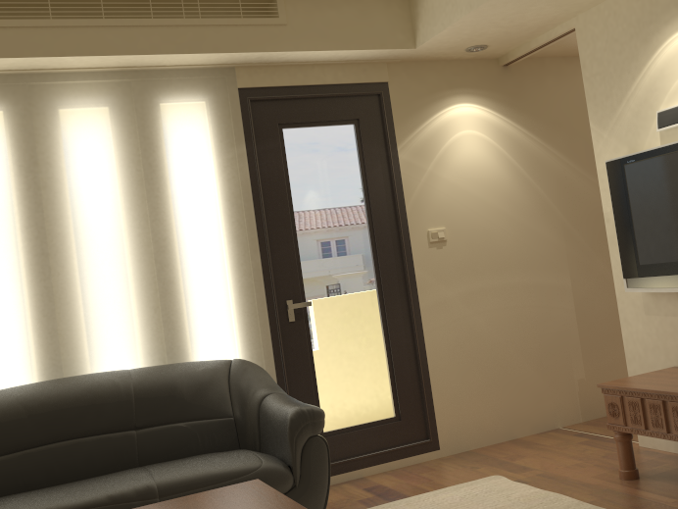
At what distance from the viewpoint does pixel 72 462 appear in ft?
14.5

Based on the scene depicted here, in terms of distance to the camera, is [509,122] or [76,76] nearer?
[76,76]

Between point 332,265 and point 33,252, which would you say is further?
point 332,265

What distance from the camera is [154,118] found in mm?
5115

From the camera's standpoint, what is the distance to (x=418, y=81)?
576 centimetres

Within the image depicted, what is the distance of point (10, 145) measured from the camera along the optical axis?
15.9ft

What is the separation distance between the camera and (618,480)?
14.6ft

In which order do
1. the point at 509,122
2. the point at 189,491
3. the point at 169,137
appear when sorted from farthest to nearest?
the point at 509,122
the point at 169,137
the point at 189,491

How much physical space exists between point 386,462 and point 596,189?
8.11ft

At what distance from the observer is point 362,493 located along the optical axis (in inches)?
198

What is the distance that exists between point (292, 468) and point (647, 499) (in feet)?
5.53

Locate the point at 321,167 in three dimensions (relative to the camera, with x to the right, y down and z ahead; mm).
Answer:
(-107, -555, 5533)

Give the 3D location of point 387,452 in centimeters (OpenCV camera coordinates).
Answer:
(31, 124, 549)

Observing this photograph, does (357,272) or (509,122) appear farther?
(509,122)

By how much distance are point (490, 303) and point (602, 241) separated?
104cm

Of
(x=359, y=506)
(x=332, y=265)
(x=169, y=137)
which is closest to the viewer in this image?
(x=359, y=506)

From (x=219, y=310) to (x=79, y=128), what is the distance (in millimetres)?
1293

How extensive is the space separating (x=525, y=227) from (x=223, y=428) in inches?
100

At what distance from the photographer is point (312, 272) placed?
5.46 m

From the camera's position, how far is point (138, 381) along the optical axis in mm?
4645

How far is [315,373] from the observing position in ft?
17.8

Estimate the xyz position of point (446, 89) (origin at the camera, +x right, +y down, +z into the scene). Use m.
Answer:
(0.73, -1.12, 5.83)

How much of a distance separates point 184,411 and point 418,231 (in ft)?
6.37
